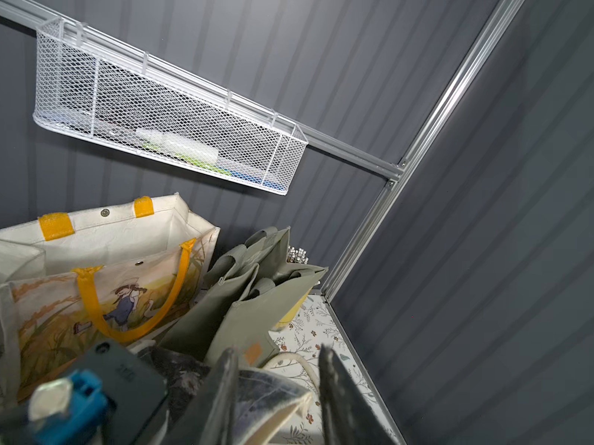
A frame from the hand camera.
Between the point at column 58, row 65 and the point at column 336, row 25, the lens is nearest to the point at column 58, row 65.
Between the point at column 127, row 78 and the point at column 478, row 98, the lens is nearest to the point at column 127, row 78.
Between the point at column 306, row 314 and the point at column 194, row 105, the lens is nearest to the point at column 194, row 105.
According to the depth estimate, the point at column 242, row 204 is 0.63 metres from the camera.
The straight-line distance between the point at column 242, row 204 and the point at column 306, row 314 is 0.38 metres.
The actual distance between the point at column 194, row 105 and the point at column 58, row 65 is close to 0.17 metres.
